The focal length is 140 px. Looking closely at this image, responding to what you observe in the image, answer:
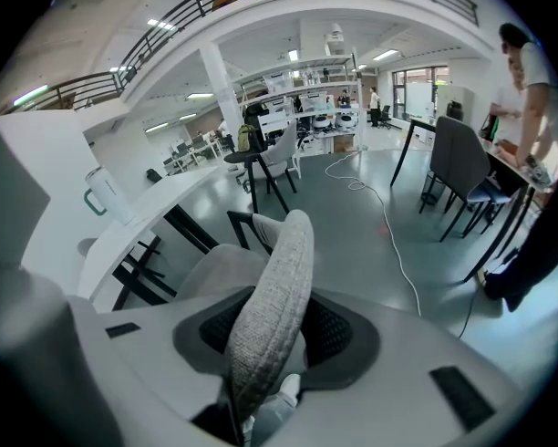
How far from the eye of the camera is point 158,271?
1.244 m

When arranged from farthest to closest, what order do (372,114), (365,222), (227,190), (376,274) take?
(372,114)
(227,190)
(365,222)
(376,274)

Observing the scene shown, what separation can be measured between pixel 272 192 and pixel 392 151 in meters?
2.429

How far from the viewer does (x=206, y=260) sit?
1.852 ft

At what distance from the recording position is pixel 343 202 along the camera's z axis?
1.311 m

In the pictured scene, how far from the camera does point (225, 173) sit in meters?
2.916

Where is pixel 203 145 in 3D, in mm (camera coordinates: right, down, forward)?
(-3377, -3497, 5274)

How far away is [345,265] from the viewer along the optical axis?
2.825ft

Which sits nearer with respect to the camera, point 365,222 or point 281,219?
point 365,222

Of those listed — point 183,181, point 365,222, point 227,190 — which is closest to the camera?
point 183,181

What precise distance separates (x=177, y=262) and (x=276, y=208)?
4.097 ft

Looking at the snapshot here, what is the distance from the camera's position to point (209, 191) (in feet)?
7.936

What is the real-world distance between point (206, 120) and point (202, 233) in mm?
7472

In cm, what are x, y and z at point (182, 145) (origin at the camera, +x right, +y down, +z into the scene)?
(-447.9, -362.4, 516.2)

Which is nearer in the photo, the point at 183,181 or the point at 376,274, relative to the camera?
the point at 183,181

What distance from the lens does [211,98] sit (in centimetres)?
449.3

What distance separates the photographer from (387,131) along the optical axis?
3661mm

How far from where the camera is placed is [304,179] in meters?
1.811

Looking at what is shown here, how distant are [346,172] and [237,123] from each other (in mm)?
1942

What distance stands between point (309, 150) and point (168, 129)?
6711 mm

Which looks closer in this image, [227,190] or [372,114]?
[227,190]

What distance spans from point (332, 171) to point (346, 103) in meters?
1.433

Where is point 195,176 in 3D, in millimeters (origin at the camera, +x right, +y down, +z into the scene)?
(-318, -179, 466)
